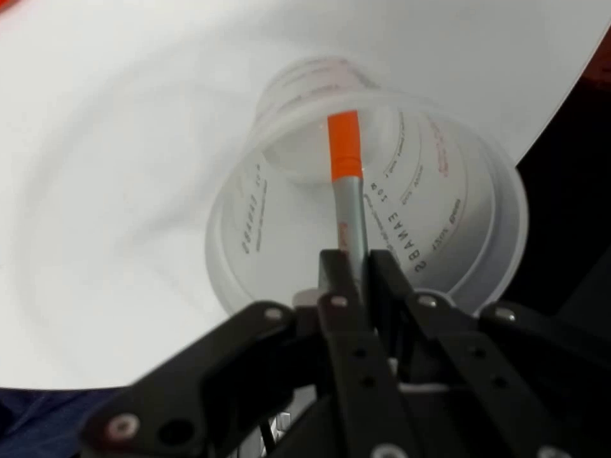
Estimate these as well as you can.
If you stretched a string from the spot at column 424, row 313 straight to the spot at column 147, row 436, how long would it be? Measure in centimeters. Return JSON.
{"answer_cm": 7.5}

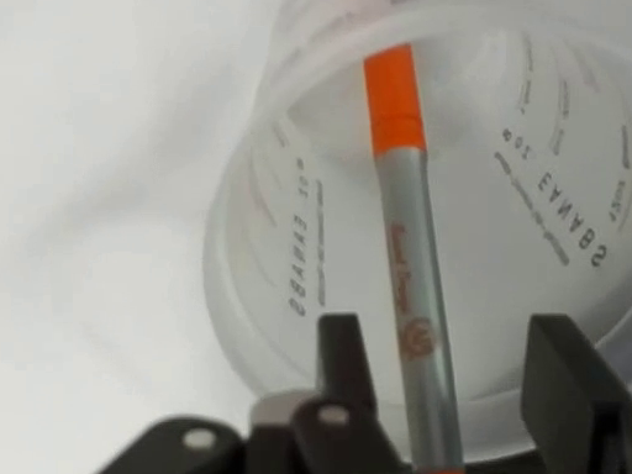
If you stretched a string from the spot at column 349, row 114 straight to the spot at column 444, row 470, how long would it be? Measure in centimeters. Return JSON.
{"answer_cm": 12.6}

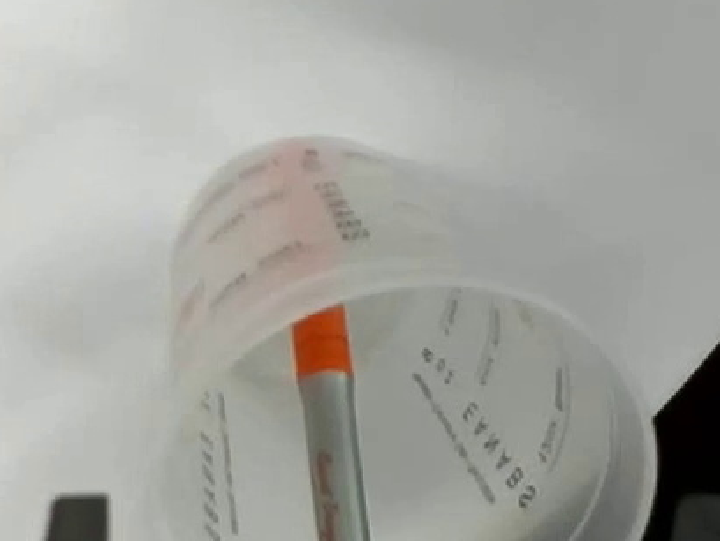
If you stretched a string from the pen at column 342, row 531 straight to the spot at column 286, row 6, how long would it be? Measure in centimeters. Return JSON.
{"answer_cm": 12.4}

